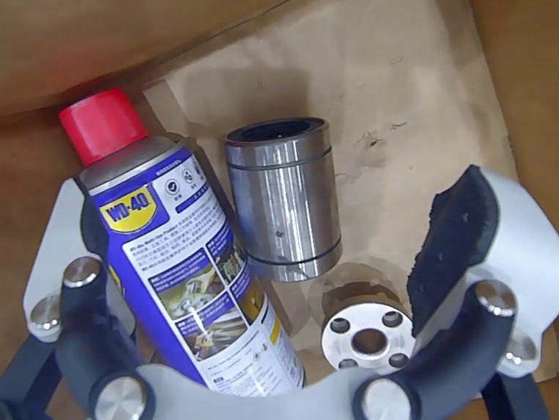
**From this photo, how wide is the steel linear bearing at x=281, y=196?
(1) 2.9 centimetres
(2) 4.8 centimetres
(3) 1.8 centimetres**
(2) 4.8 centimetres

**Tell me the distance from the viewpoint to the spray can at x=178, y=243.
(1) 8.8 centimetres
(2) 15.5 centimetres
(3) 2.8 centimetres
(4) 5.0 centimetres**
(2) 15.5 centimetres

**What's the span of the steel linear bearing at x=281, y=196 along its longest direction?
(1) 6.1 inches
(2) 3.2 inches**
(2) 3.2 inches

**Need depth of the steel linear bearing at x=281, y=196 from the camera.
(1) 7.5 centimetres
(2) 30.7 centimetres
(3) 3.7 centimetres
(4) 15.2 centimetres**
(4) 15.2 centimetres

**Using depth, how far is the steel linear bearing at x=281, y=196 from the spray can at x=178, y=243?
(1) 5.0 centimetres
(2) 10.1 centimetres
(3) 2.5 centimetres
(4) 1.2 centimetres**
(1) 5.0 centimetres

